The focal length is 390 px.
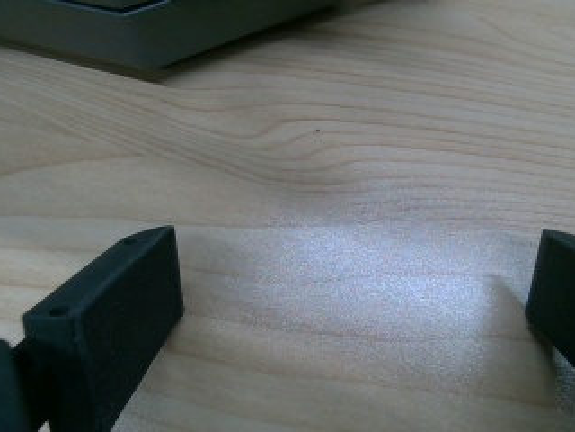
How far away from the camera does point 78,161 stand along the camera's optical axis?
0.543 feet

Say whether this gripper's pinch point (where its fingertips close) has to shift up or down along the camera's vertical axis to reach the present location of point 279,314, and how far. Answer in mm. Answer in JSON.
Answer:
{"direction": "down", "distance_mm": 26}

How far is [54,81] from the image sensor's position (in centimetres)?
19.1

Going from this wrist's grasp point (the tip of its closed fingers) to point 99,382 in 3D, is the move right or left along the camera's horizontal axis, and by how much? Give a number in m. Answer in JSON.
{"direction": "left", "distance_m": 0.048}

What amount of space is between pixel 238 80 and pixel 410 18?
10.3 cm

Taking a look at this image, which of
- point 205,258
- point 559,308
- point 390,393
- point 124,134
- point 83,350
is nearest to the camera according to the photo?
point 83,350

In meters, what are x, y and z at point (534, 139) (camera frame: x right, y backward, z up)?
(0.109, -0.163, 0.034)

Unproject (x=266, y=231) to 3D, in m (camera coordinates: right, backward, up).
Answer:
(-0.007, -0.145, -0.006)

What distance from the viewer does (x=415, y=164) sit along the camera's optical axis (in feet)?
0.520

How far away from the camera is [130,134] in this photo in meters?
0.172

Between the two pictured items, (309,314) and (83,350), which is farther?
(309,314)

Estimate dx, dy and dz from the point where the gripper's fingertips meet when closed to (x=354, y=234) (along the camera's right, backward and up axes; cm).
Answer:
(0.7, -3.2, -0.1)

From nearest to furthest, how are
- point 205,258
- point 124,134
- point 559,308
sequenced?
point 559,308 < point 205,258 < point 124,134

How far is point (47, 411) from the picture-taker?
6.3 cm

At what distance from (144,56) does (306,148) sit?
82 millimetres

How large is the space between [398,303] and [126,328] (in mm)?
87

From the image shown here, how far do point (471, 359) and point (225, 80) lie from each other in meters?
0.156

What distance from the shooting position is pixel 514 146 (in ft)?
0.530

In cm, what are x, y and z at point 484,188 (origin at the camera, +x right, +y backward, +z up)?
(7.9, -15.1, 1.1)

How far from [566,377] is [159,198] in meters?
0.152

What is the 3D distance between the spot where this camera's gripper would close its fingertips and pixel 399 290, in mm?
35

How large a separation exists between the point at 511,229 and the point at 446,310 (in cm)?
4.3

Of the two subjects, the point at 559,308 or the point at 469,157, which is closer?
the point at 559,308

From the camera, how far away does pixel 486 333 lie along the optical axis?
0.402 feet

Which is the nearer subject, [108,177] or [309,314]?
[309,314]

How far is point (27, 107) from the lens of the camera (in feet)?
0.598

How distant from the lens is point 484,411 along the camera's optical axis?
0.365ft
